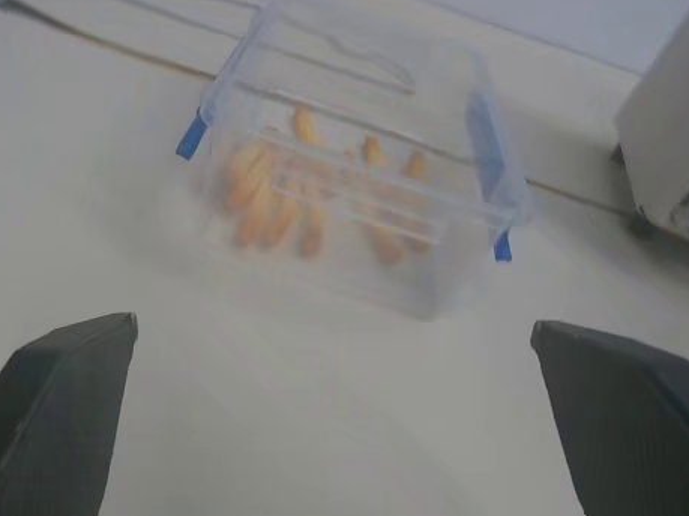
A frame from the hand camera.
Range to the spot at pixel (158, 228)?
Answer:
24 cm
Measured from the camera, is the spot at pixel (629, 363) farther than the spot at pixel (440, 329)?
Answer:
no
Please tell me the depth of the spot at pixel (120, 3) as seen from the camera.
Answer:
40 cm
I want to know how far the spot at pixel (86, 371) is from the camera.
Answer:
8 cm
